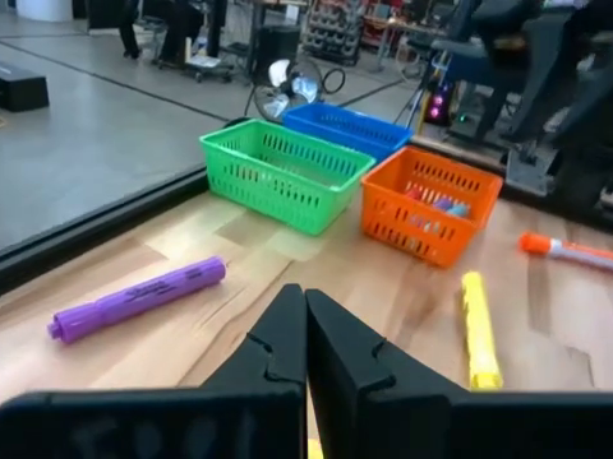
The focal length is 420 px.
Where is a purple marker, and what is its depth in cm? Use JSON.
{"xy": [78, 320], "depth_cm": 24.0}
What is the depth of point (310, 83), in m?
3.058
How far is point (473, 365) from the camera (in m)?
0.264
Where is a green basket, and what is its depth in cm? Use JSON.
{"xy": [280, 171], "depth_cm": 36.5}
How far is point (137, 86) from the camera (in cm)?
354.3
